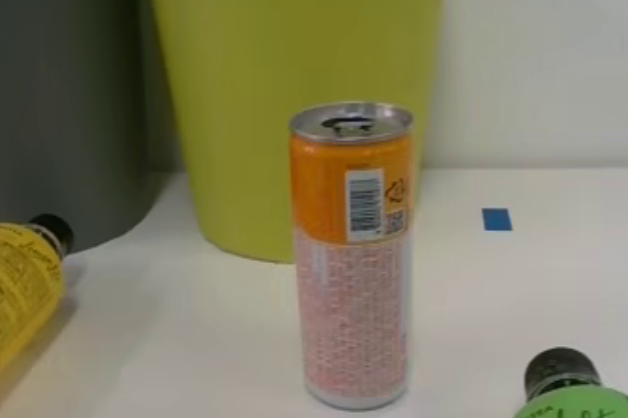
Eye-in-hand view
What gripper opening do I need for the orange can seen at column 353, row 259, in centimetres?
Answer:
About 4.9 centimetres.
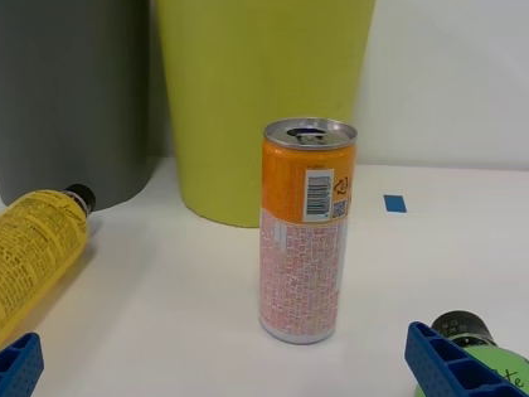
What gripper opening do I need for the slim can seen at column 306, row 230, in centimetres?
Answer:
About 4.9 centimetres.
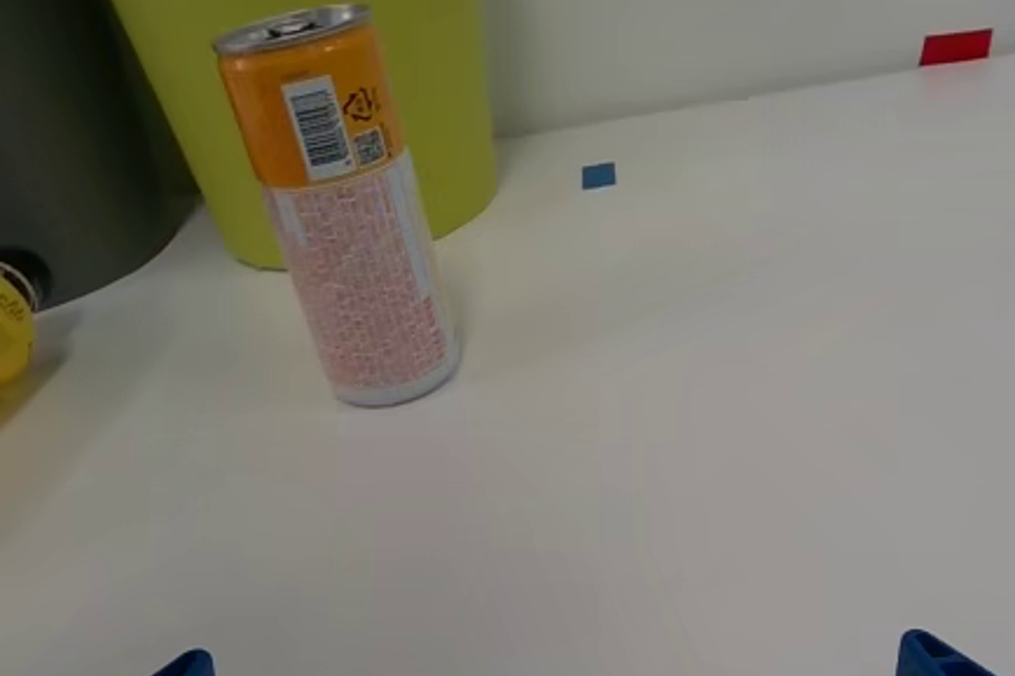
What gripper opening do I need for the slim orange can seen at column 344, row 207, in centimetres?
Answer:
About 5.0 centimetres.
